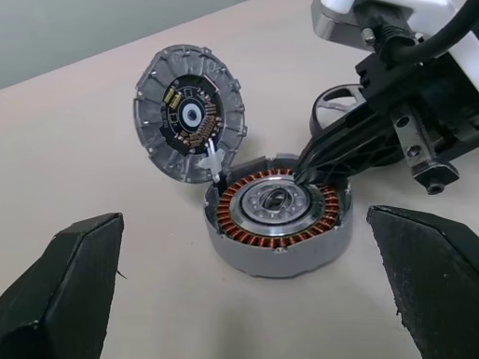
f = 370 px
Input: Tell me how wide the lid is. Answer in m. No need to be exact.
Output: 0.07 m
Input: Could you estimate how far the lid is from the camera? Answer in m. No need to be exact.
Output: 0.22 m
